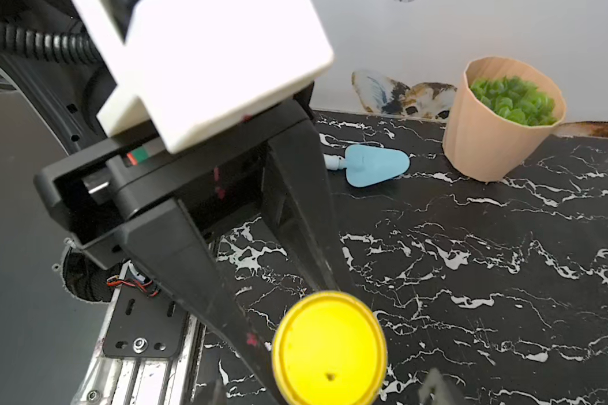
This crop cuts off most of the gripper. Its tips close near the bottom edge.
- Should the end effector go left or right so it's aligned with the blue scoop?
- right
- Given the gripper's current pointing direction, how far ahead of the fingertips is the blue scoop? A rough figure will do.
- 42 centimetres
